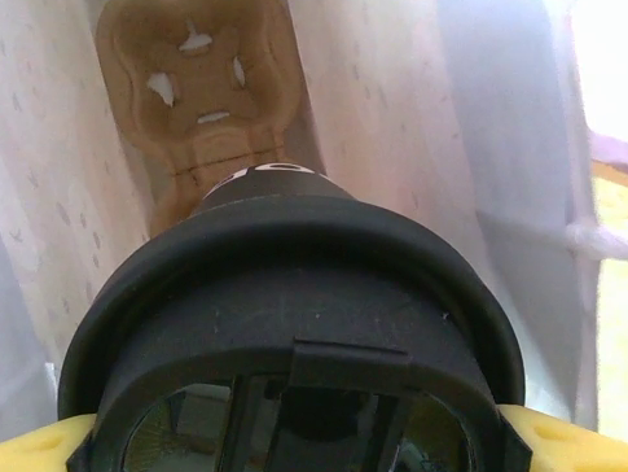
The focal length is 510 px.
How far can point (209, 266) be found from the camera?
0.086 metres

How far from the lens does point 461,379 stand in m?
0.076

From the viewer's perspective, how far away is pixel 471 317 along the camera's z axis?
0.310ft

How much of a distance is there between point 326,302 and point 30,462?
49 millimetres

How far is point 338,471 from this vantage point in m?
0.083

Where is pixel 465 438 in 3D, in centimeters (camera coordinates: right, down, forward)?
(2.4, 3.3, 8.2)

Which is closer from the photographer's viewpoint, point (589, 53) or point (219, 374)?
point (219, 374)

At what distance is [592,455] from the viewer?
7.3 centimetres

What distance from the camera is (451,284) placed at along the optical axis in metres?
0.091

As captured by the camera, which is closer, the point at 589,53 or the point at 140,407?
the point at 140,407

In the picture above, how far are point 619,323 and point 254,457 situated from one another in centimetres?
39.8

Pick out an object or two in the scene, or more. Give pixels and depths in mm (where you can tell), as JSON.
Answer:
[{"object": "brown cardboard cup carrier", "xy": [201, 59]}, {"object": "takeout coffee", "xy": [285, 317], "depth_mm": 74}]

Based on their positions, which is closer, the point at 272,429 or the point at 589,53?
the point at 272,429

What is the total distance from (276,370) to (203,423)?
0.68 inches

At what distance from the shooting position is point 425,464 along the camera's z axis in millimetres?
86

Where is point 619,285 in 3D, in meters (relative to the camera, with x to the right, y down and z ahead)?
(0.231, 0.038, 0.390)

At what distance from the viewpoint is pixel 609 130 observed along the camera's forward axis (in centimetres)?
34.8

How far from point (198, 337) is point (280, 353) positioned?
13mm
